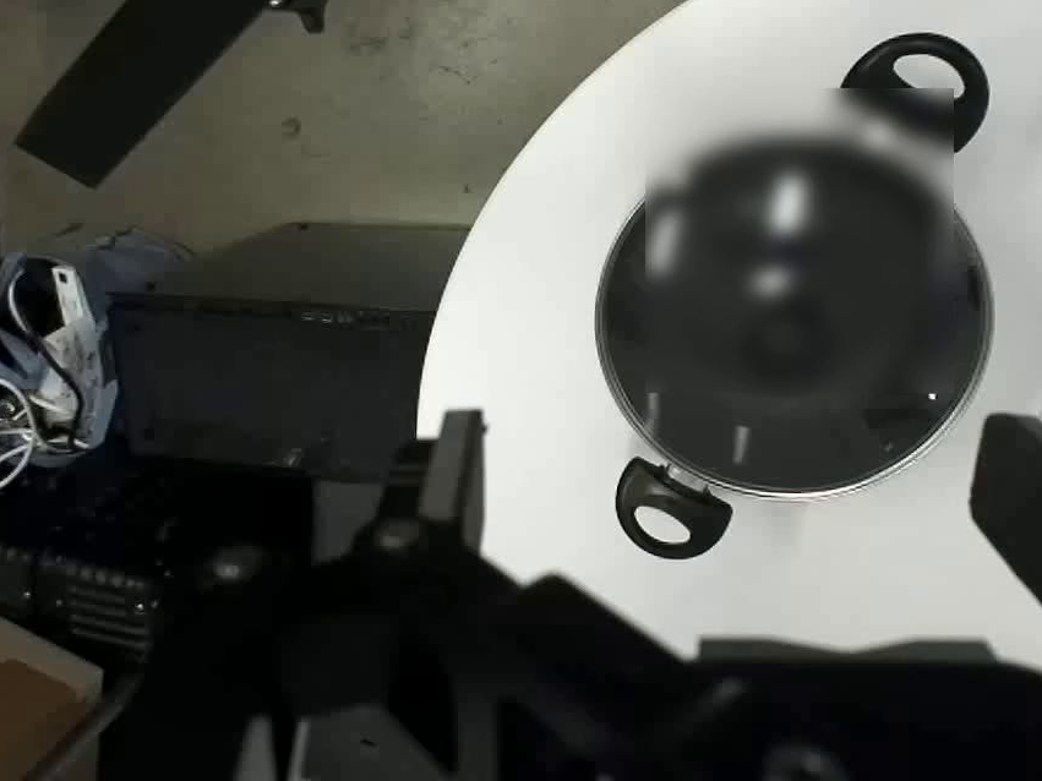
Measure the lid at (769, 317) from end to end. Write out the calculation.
Real span ≈ 24.7 cm
Opposite edges: (596, 317), (989, 317)
Span in pixels = 989 − 596 = 393 px
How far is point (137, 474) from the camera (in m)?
1.52
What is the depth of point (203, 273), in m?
1.29
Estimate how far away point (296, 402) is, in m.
1.16
